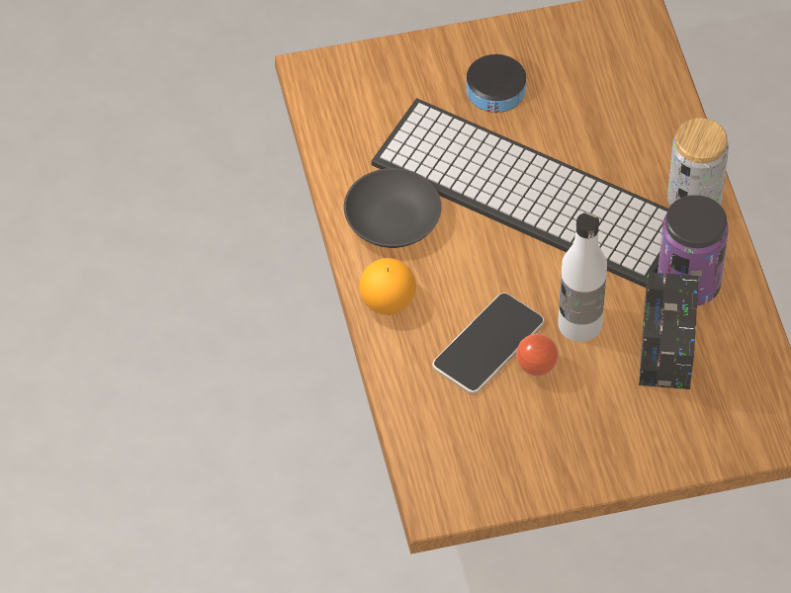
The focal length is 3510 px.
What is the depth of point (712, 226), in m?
4.676
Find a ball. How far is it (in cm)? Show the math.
Position in the image: (537, 355)
Edge pixels: (522, 340), (552, 369)
Apparent size = √((552 − 522)² + (369 − 340)²) = 42 px
Physical size ≈ 5.5 cm
Depth = focal length × physical size / apparent size = 3510 × 5.5 / 42 = 459.6 cm
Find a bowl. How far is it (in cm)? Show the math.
Position in the image: (393, 208)
Edge pixels: (344, 208), (441, 208)
Apparent size = 441 − 344 = 97 px
Physical size ≈ 13.4 cm
Depth = focal length × physical size / apparent size = 3510 × 13.4 / 97 = 484.9 cm
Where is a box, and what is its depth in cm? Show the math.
Position in the image: (668, 330)
Edge pixels: (665, 386), (673, 274)
Apparent size = √((673 − 665)² + (386 − 274)²) = 112 px
Physical size ≈ 15.2 cm
Depth = focal length × physical size / apparent size = 3510 × 15.2 / 112 = 476.4 cm
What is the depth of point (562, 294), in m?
4.690
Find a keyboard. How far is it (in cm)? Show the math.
Position in the image: (524, 188)
Edge pixels: (393, 130), (660, 249)
Apparent size = √((660 − 393)² + (249 − 130)²) = 292 px
Physical size ≈ 42.0 cm
Depth = focal length × physical size / apparent size = 3510 × 42.0 / 292 = 504.9 cm
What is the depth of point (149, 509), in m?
5.378
